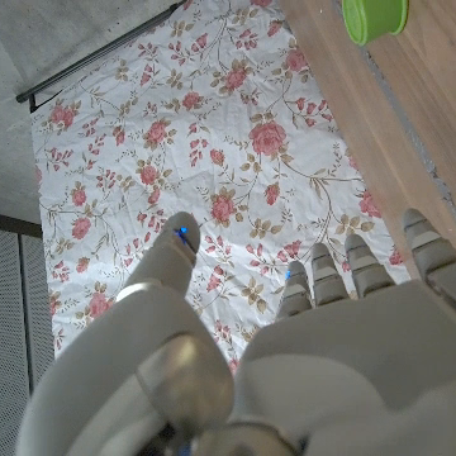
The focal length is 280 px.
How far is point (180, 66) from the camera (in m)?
0.749
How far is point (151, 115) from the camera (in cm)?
73.8
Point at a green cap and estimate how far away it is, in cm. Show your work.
Location: (373, 19)
Opposite edges: (345, 23), (405, 23)
Apparent span = 405 − 345 = 60 px
Physical span ≈ 4.7 cm
Distance = focal length × physical span ÷ apparent span = 280 × 4.7 ÷ 60 = 21.9 cm
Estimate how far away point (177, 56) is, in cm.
75.3
